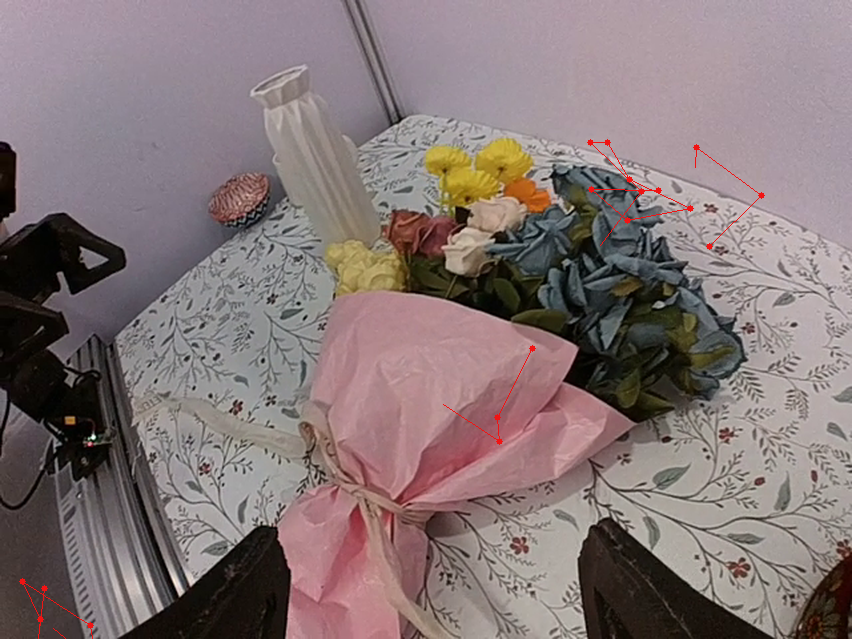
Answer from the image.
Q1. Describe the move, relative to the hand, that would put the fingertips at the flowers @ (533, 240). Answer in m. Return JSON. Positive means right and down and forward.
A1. {"right_m": 0.077, "down_m": 0.000, "forward_m": 0.253}

